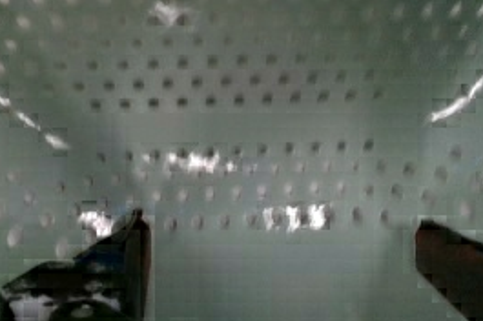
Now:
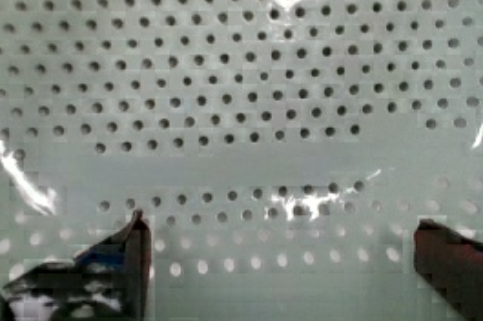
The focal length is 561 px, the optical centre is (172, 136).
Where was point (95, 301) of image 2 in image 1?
on the gripper
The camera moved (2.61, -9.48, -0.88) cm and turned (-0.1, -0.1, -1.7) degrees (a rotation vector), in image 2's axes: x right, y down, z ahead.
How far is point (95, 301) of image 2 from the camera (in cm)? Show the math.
Same point in image 1: it moves with the camera, so can't triangulate
Depth by eye ≈ 10.6 cm
